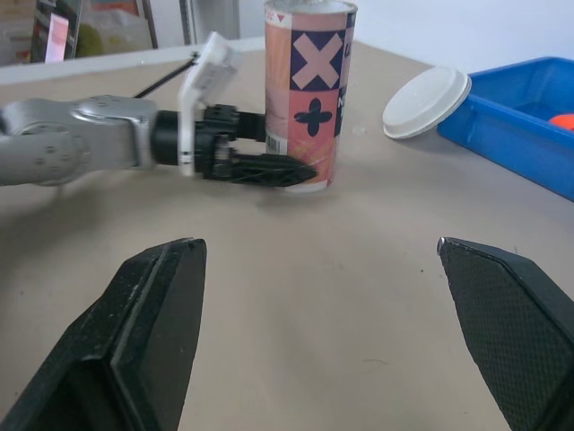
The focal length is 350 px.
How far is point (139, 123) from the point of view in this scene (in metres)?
0.29

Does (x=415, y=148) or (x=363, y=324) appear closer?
(x=363, y=324)

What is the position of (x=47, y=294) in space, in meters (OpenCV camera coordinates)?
(-0.156, 0.051, 0.225)

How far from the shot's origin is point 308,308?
0.22 meters

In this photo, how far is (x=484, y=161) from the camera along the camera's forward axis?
0.38m

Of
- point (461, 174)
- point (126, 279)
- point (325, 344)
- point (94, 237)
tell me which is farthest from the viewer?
point (461, 174)

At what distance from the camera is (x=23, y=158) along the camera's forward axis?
248mm

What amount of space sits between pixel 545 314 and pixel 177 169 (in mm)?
330

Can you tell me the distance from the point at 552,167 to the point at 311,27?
0.26m

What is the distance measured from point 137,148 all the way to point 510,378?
0.997 feet

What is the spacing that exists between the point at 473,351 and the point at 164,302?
0.07m

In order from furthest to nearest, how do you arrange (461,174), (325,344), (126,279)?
(461,174)
(325,344)
(126,279)

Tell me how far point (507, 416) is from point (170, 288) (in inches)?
2.88

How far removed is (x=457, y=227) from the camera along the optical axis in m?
0.29

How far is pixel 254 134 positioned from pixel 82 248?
18.0cm

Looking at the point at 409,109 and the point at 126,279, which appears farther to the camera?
the point at 409,109

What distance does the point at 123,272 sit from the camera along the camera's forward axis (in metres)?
0.07

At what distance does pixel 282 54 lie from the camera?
0.871 feet

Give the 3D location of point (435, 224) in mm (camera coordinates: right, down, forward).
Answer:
(124, 7, 291)

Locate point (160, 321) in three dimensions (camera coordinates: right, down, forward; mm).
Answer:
(-23, 19, 62)

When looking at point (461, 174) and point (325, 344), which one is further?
point (461, 174)

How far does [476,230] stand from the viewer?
28.7 cm

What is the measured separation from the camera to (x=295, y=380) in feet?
0.61
